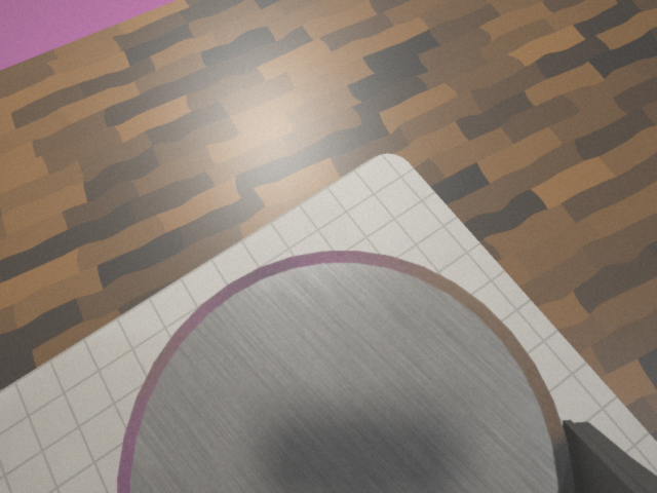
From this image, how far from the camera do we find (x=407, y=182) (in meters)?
0.22

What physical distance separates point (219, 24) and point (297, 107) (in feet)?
0.24

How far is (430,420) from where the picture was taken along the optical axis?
0.08 metres

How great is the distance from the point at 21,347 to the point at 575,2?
1.029 ft

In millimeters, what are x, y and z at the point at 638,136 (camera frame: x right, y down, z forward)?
(142, -51, 221)

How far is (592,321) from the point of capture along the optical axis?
0.625 feet

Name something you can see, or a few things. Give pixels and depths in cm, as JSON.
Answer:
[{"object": "can", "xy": [344, 390], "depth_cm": 7.9}]

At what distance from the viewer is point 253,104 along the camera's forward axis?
24.0 cm

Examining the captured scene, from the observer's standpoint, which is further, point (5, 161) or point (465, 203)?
point (5, 161)

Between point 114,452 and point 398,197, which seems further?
point 398,197

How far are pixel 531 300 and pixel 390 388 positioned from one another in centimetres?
13.7

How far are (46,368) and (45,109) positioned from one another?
0.13 meters

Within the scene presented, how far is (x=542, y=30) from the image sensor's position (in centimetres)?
24.8

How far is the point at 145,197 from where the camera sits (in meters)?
0.22

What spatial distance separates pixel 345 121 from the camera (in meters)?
0.23

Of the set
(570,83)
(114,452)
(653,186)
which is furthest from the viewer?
(570,83)

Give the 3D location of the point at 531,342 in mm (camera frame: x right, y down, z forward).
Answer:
(79, 37, 188)

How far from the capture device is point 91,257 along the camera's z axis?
0.21 m
